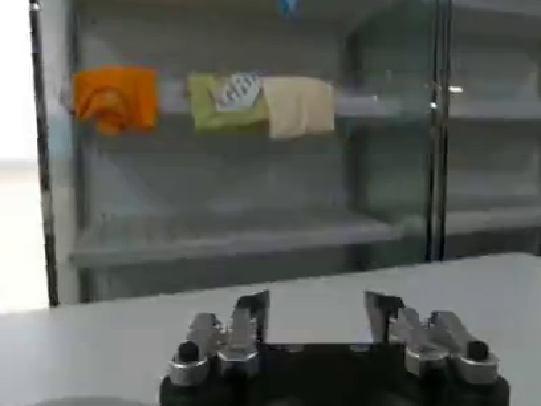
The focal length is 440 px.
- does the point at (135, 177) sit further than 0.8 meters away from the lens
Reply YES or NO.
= YES.
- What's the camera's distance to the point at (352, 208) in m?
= 1.56
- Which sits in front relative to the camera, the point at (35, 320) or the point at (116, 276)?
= point at (35, 320)
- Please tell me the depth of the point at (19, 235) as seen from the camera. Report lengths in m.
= 1.55
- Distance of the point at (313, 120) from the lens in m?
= 1.17
